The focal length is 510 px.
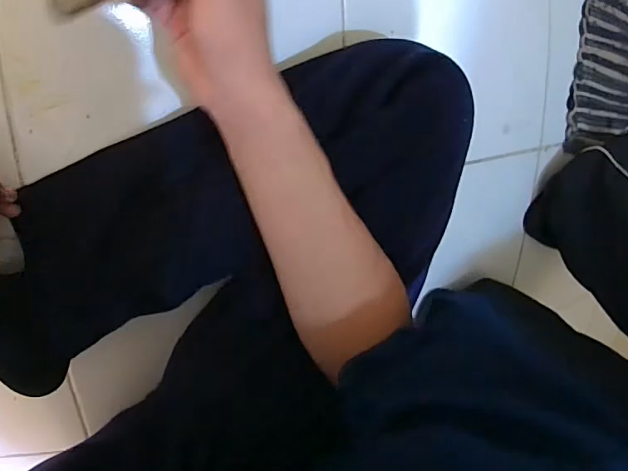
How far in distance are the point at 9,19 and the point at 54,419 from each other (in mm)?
503

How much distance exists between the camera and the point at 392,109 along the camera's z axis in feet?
1.170

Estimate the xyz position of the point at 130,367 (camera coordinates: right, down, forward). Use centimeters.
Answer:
(-18.8, 14.5, 50.6)

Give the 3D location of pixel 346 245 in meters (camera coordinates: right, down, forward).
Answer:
(0.021, 0.007, 0.333)

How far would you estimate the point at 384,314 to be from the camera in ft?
1.164

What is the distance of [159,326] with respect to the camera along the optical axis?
501mm

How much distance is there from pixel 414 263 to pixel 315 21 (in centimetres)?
22.5

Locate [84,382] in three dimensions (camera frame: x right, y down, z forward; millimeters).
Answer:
(-238, 166, 495)

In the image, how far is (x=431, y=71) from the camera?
366 millimetres

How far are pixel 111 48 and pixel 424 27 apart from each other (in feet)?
0.990

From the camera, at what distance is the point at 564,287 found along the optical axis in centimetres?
62.7

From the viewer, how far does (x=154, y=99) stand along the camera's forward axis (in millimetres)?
383

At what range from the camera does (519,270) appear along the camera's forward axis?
27.45 inches

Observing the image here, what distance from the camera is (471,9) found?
19.23 inches

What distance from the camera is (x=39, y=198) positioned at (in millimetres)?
369
